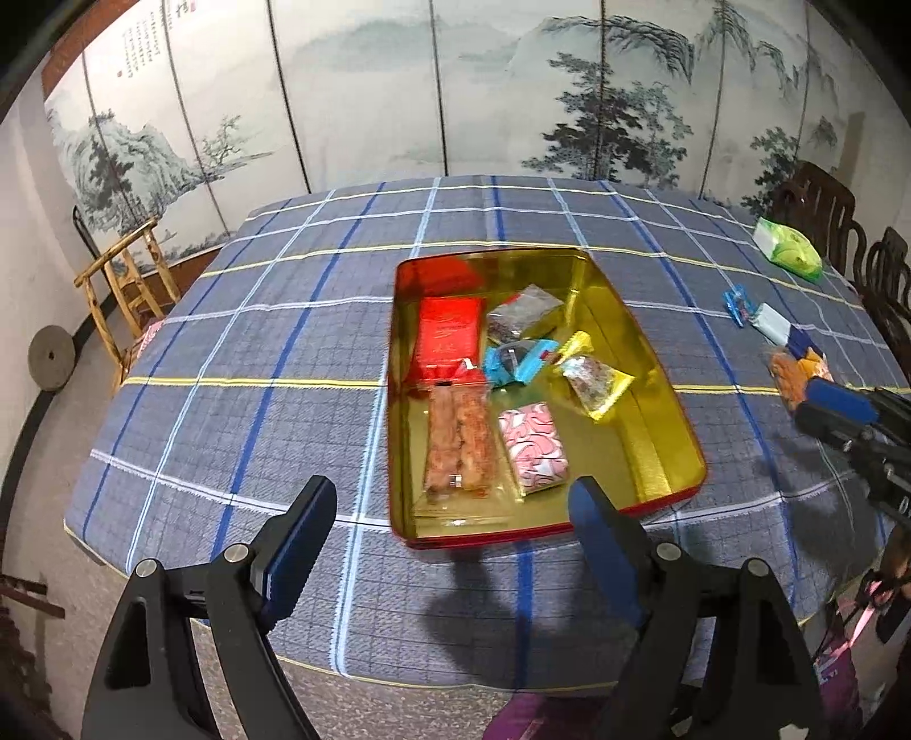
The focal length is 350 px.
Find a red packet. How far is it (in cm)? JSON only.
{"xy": [447, 348], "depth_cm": 26.7}
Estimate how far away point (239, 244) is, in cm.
49.0
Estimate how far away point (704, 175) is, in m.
0.885
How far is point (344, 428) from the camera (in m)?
0.248
